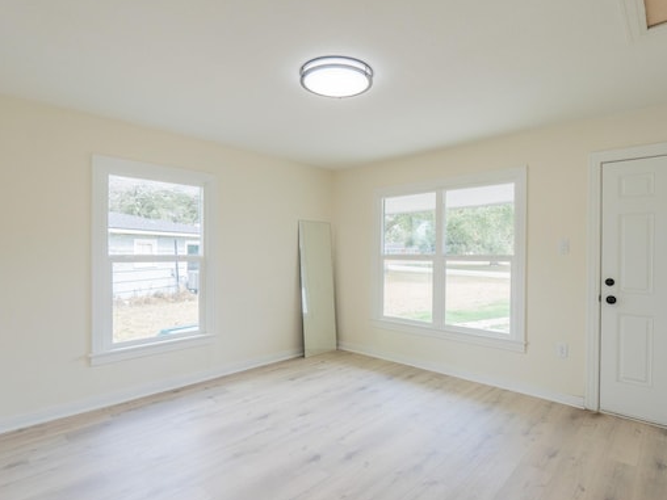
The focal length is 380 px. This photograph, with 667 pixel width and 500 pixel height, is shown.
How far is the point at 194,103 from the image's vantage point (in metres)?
3.02

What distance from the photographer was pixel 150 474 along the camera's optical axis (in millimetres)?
2299

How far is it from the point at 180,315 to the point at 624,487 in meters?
3.79

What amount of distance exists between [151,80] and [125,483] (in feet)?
8.31

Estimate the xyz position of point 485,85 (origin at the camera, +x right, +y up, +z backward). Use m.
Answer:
(1.05, 1.13, -2.55)

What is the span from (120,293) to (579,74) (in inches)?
157

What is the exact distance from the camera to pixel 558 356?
10.8ft

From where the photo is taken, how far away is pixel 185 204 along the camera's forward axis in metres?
3.96

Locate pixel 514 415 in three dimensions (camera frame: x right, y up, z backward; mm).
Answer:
(1490, -1362, -3014)

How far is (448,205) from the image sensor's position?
164 inches

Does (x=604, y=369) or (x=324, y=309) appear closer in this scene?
(x=604, y=369)

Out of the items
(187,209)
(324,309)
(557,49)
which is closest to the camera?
(557,49)

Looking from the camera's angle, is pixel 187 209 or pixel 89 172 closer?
pixel 89 172

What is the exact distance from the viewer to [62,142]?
3183 mm

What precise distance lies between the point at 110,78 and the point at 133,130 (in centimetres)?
100

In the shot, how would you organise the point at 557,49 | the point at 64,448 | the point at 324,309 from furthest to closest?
the point at 324,309
the point at 64,448
the point at 557,49

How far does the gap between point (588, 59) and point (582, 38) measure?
28 centimetres

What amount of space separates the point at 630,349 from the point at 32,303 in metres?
4.75

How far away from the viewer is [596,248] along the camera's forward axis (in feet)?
10.1

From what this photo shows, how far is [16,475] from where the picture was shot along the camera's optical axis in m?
2.32

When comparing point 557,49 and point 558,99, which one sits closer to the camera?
point 557,49

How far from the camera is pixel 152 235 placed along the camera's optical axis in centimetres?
372

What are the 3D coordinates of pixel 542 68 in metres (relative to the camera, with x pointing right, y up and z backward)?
(1.31, 1.13, -2.30)
